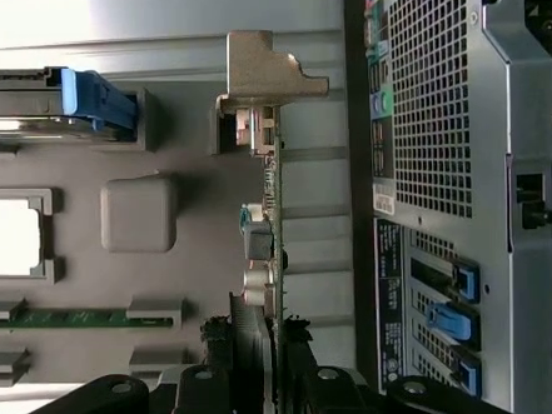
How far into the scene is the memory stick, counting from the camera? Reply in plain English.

Approximately 12.4 inches.

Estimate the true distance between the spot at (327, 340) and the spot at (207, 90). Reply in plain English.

Just about 7.7 inches.

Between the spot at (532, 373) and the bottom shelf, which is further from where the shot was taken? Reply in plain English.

I can't find the bottom shelf in this picture.

